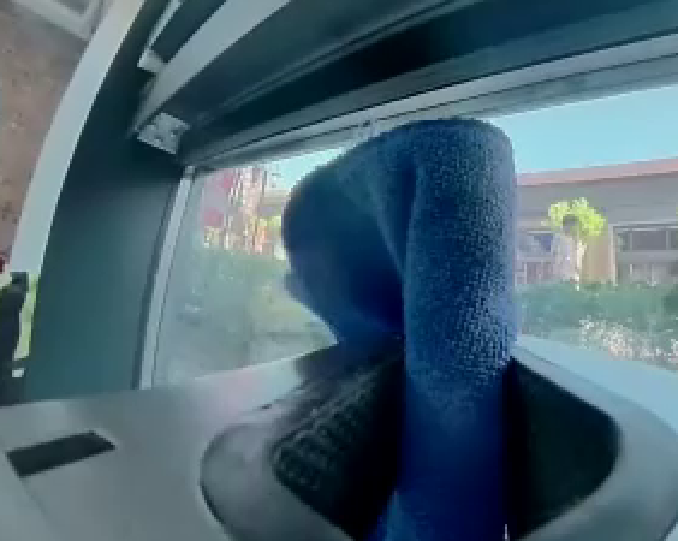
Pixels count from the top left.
Is it the spot at pixel (234, 97) or the blue cloth at (436, 272) that's farther from the camera?
the spot at pixel (234, 97)

The spot at pixel (607, 311) is how far from the camera?
roughly 0.132m

which of the spot at pixel (643, 236) and the spot at pixel (647, 13) does the camera see from farther away
the spot at pixel (643, 236)

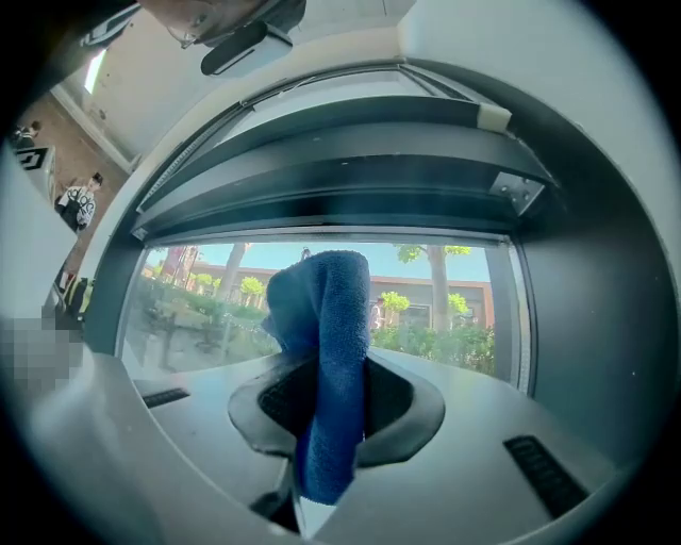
Is it the spot at pixel (250, 227) or the blue cloth at (322, 318) that's farther from the camera?
the spot at pixel (250, 227)

The spot at pixel (394, 196) is how far from the camera?
roughly 0.144m

which of the spot at pixel (241, 210) and the spot at pixel (316, 405) does the camera see from farther away
the spot at pixel (241, 210)

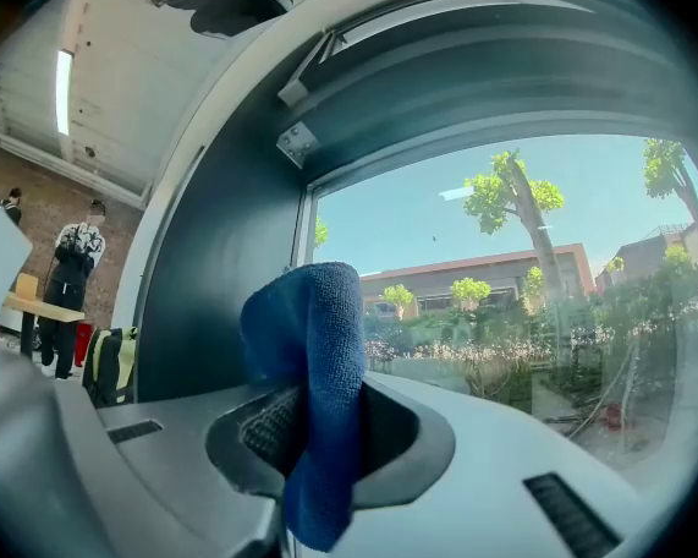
Is it the cloth at (317, 389) or the spot at pixel (216, 275) that's farther from the camera?
the spot at pixel (216, 275)

The spot at pixel (372, 286) is how far from the camera?
roughly 0.179m

which of the spot at pixel (395, 156) and the spot at pixel (197, 239) does the camera see from farther away
the spot at pixel (395, 156)

